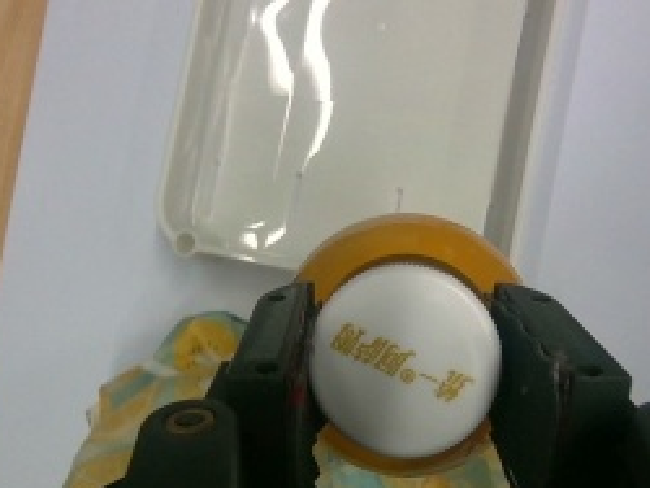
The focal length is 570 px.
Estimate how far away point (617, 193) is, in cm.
32.5
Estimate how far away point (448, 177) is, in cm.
33.7
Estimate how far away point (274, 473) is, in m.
0.078
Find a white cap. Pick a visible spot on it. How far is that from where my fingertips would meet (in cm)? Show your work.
Where the fingertips would meet: at (398, 349), depth ≈ 11.4 cm
White cap: at (406, 343), depth ≈ 9.0 cm
Forward = object depth - fingertip depth = 9.0 - 11.4 = -2.4 cm
Right of the fingertips ≈ -0.1 cm
Down from the fingertips ≈ -0.2 cm
Total distance = √(forward² + right² + down²) = √((-2.4)² + (-0.1)² + (-0.2)²) = 2.4 cm
